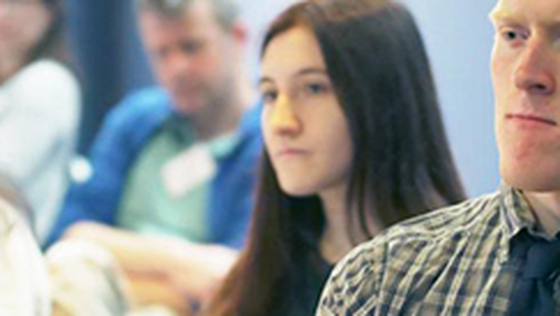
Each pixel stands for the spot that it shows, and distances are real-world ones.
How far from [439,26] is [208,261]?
12.2 feet

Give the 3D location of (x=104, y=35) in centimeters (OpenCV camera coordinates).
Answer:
(-94, -65, 898)

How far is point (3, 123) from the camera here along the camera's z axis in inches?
219

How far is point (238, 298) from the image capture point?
2.79m

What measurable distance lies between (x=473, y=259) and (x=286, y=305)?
3.37 feet

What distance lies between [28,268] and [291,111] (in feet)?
2.30

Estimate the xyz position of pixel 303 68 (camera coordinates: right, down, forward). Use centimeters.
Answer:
(4, -15, 279)

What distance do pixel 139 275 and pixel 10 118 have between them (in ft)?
3.78

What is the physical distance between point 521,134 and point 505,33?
0.38 feet

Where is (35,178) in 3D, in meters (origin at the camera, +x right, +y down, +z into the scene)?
(-0.82, 0.07, 5.64)

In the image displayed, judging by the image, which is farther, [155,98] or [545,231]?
[155,98]

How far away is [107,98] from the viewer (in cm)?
900

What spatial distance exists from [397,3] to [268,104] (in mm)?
285

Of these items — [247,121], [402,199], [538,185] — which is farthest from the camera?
[247,121]

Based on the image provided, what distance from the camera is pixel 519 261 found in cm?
172

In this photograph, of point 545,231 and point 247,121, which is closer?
point 545,231

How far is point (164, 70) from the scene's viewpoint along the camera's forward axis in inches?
203

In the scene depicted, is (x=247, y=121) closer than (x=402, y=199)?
No

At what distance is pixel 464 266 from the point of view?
69.3 inches

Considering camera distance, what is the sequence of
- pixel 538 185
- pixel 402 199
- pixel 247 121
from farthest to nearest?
pixel 247 121, pixel 402 199, pixel 538 185

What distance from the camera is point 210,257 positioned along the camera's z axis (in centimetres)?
460

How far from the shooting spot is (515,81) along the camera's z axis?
64.9 inches

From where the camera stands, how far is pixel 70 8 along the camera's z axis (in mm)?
8750
